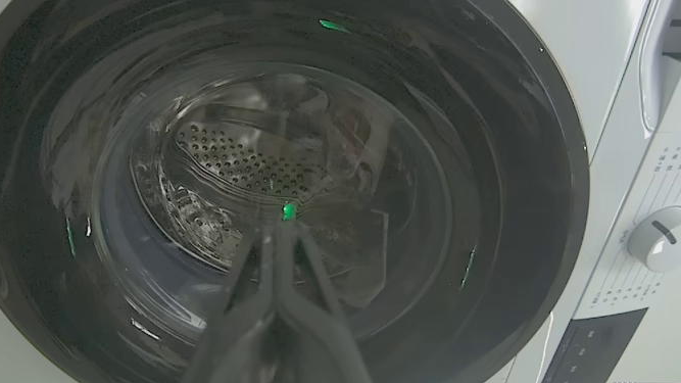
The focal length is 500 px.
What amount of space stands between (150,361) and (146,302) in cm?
5.9

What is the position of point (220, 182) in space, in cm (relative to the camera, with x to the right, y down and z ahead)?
(-11.3, -0.9, 46.3)

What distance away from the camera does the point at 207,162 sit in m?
0.450

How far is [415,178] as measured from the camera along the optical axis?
41.4 centimetres

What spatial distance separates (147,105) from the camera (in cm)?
38.4

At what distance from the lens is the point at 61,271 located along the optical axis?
1.363 ft

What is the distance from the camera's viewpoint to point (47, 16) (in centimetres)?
31.7

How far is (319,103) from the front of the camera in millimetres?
400

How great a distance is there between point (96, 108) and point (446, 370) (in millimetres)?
383

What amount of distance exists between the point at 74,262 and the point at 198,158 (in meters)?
0.144

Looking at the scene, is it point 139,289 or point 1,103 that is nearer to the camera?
point 1,103

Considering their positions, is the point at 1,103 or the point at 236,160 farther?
the point at 236,160

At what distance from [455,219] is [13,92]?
0.348m

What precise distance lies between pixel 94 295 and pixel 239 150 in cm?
19.0

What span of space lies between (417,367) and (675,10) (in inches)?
13.77

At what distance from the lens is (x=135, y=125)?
0.395 metres

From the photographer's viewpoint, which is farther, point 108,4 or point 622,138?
point 622,138

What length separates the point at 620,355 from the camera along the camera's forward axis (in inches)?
23.29

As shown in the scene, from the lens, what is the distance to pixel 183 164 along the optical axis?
448 millimetres

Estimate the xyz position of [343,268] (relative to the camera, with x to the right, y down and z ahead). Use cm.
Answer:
(0.3, 7.5, 49.4)

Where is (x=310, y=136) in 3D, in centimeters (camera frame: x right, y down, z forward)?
(-2.5, -4.7, 43.0)
